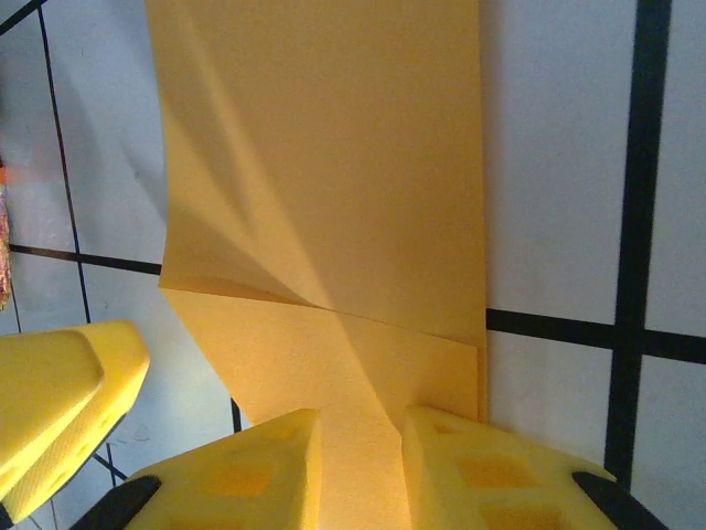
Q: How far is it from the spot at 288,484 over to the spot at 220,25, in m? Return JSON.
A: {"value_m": 0.10}
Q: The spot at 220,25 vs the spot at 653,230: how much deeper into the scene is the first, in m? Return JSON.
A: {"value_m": 0.05}
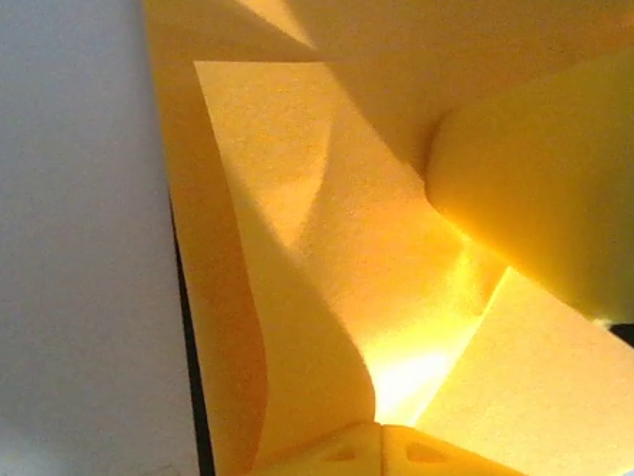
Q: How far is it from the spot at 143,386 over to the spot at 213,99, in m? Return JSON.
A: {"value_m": 0.04}
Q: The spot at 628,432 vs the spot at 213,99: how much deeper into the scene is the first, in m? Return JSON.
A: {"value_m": 0.05}
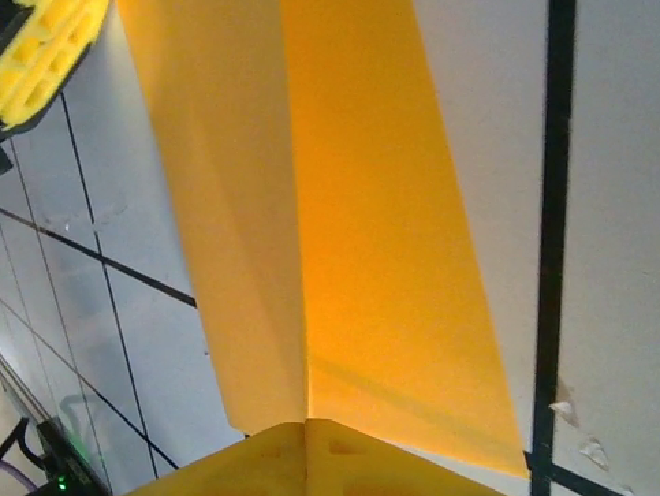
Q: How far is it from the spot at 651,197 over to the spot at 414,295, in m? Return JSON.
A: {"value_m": 0.05}
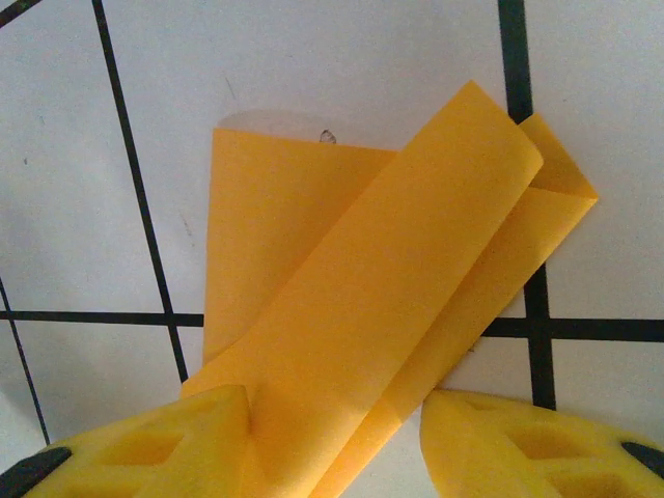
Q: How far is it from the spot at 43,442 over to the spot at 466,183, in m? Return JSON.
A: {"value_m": 0.22}
